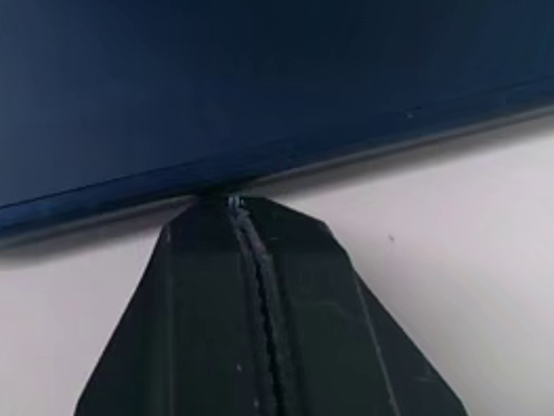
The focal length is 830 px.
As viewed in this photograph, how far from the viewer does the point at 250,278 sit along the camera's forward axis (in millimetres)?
74

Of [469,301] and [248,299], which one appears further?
[469,301]

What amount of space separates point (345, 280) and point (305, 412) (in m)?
0.015

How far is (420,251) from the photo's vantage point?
108 mm

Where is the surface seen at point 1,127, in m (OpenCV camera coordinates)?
(-0.031, -0.009, 0.089)

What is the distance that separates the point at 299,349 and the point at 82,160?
0.119ft

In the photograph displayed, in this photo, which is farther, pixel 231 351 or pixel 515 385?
pixel 515 385

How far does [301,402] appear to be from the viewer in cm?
6.3

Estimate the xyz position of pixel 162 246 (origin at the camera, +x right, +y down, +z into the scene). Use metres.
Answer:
(-0.011, 0.004, 0.077)

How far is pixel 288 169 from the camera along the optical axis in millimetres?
94

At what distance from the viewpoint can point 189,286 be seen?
0.071 metres

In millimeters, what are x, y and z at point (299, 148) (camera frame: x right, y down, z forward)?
(2, -7, 94)

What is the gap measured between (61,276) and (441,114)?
0.048 meters

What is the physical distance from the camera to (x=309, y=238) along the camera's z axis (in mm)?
81

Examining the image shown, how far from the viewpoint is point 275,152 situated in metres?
0.093

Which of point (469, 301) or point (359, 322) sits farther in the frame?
point (469, 301)

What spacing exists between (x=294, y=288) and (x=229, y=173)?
0.077ft

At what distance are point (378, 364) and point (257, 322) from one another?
0.034 ft

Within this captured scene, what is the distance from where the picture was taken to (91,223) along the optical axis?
0.303 ft

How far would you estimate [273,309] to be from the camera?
0.071 meters
